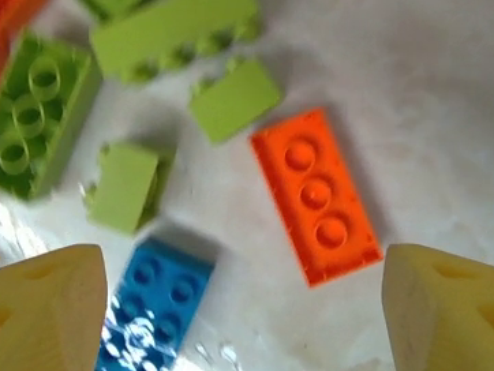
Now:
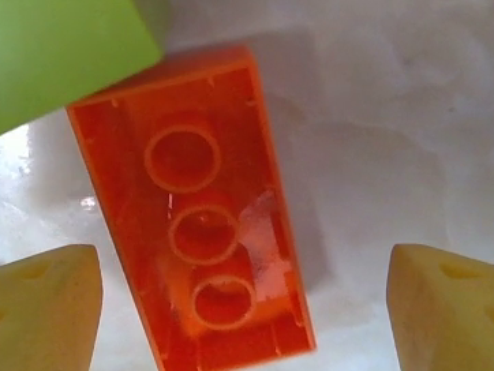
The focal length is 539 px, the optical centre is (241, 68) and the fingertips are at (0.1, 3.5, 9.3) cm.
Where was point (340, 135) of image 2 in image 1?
[374, 148]
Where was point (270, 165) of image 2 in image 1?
[337, 154]
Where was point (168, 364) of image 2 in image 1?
[308, 273]
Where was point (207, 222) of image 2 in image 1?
[315, 192]
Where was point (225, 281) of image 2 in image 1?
[328, 222]
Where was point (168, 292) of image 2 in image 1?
[302, 230]
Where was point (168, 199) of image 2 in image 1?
[295, 178]
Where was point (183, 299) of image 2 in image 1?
[310, 233]
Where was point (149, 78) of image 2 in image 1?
[279, 121]
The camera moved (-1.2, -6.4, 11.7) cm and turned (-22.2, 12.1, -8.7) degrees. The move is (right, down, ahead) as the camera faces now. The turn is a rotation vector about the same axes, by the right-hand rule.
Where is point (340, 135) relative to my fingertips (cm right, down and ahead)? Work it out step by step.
In image 1: (374, 148)
Lens distortion: small
Corrected for the turn = (374, 148) rotated by (22.2, -12.1, 8.7) degrees = (260, -53)
Disparity in y = -53 - 135 = -188 px
Pixels from centre = -53 - 68 = -121 px
Depth = (focal length * move down - pixels from centre * move ahead) / disparity = (539 * (-6.4) - (-121) * 11.7) / (-188) = (-3449.6 - (-1415.7)) / (-188) = -2033.9 / (-188) = 10.8 cm
Right of the camera = (x - centre x) * depth / focal length = (340 - 241) * 10.8 / 539 = 2.0 cm
Down from the camera = (y - centre y) * depth / focal length = (135 - 68) * 10.8 / 539 = 1.3 cm
Offset = (right, down, depth) - fingertips = (2.0, 1.3, 10.8) - (0.1, 3.5, 9.3) = (1.9, -2.2, 1.5) cm
Is that point where the fingertips would close? no
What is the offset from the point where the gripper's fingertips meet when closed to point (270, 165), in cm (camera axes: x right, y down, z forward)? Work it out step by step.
In image 1: (337, 154)
Lens distortion: small
Corrected for the turn = (337, 154) rotated by (22.2, -12.1, 8.7) degrees = (224, -53)
Disparity in y = -53 - 165 = -218 px
Pixels from centre = -53 - 68 = -121 px
Depth = (focal length * move down - pixels from centre * move ahead) / disparity = (539 * (-6.4) - (-121) * 11.7) / (-218) = (-3449.6 - (-1415.7)) / (-218) = -2033.9 / (-218) = 9.3 cm
Right of the camera = (x - centre x) * depth / focal length = (270 - 241) * 9.3 / 539 = 0.5 cm
Down from the camera = (y - centre y) * depth / focal length = (165 - 68) * 9.3 / 539 = 1.7 cm
Offset = (right, down, depth) - fingertips = (0.5, 1.7, 9.3) - (0.1, 3.5, 9.3) = (0.4, -1.8, 0.0) cm
Is that point where the fingertips would close? maybe
